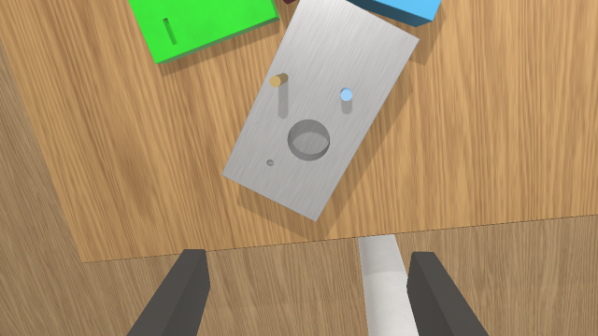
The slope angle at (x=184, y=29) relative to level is 0 deg.
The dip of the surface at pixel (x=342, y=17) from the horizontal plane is 0 deg.
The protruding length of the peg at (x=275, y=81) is 4.2 cm.
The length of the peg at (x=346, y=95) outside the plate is 1.9 cm.
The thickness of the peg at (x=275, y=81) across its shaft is 0.8 cm.
